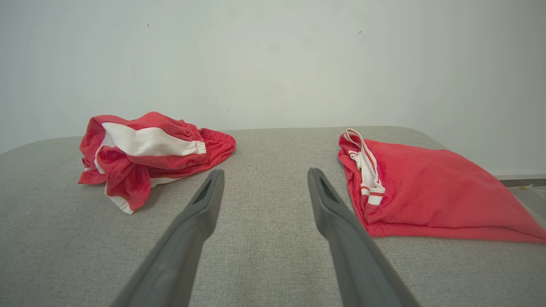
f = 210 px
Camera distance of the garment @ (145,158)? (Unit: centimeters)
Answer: Approximately 23.8 cm.
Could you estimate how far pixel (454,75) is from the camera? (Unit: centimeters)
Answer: Its depth is about 59.0 cm.
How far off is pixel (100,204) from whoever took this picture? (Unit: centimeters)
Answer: I'd say 26.9 cm.
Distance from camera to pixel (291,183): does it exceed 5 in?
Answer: yes
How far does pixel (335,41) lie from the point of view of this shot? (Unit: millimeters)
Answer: Pixel (335,41) sits about 556 mm away.
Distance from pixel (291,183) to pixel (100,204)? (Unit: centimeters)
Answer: Estimated: 26.0 cm.
